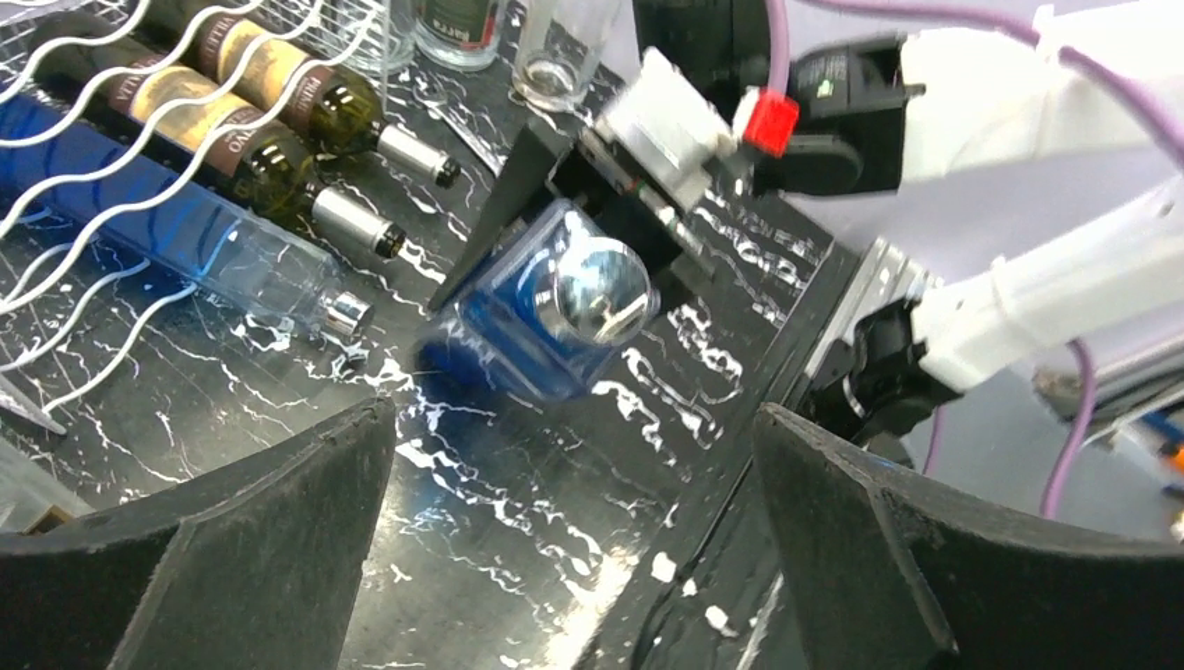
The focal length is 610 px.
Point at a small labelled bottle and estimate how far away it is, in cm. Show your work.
Position in the image: (458, 27)
Opposite edges: (415, 35), (500, 35)
Apparent size = 500 - 415 = 85 px
Physical size ≈ 9.0 cm
Distance from the camera = focal length · physical size / apparent size = 610 · 9.0 / 85 = 64.6 cm
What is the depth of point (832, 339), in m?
0.644
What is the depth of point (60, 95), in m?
0.433
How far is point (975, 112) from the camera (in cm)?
28.7
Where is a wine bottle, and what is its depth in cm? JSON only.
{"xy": [257, 166], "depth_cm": 44.9}
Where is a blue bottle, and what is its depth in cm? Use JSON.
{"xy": [553, 306], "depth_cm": 20.6}
